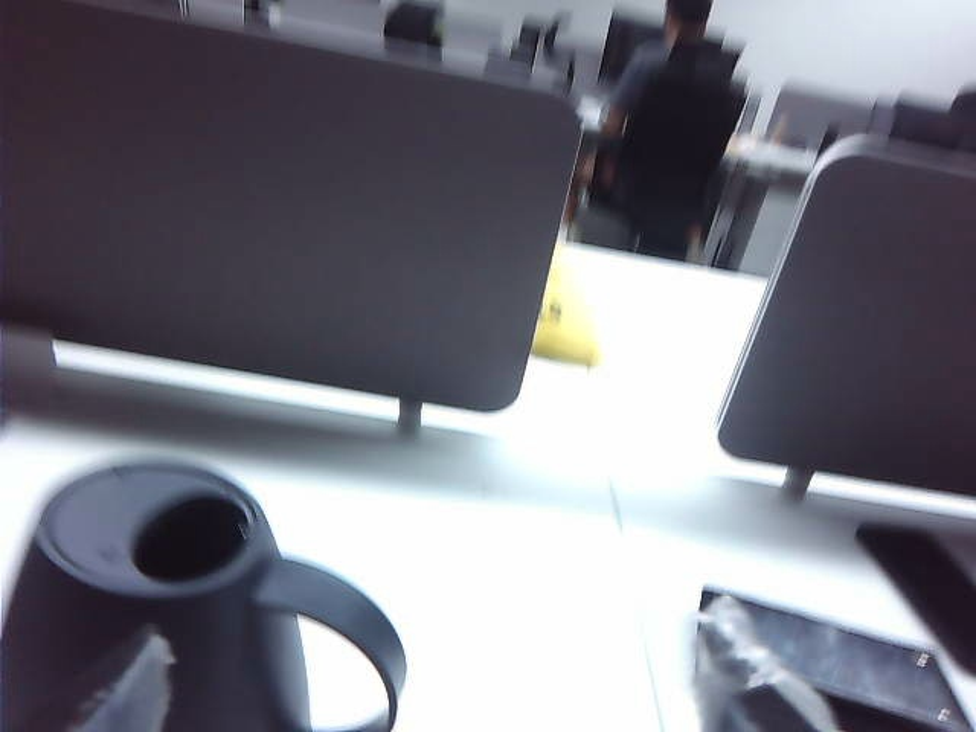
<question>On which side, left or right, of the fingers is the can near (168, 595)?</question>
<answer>left</answer>
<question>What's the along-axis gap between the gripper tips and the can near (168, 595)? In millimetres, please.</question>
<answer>113 millimetres</answer>
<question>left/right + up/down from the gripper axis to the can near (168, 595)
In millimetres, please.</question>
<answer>117 millimetres to the left; 129 millimetres down</answer>
